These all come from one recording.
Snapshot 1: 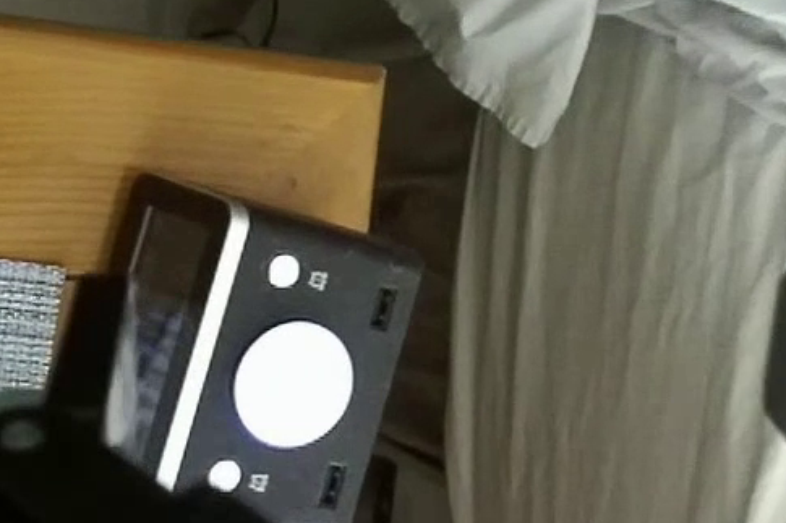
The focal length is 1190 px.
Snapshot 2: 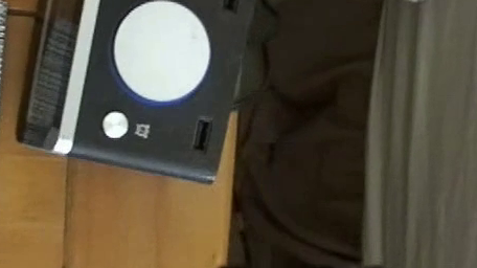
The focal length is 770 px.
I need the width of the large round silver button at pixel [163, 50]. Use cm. 3.9
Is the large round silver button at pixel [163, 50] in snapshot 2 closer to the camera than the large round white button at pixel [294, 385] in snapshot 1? yes
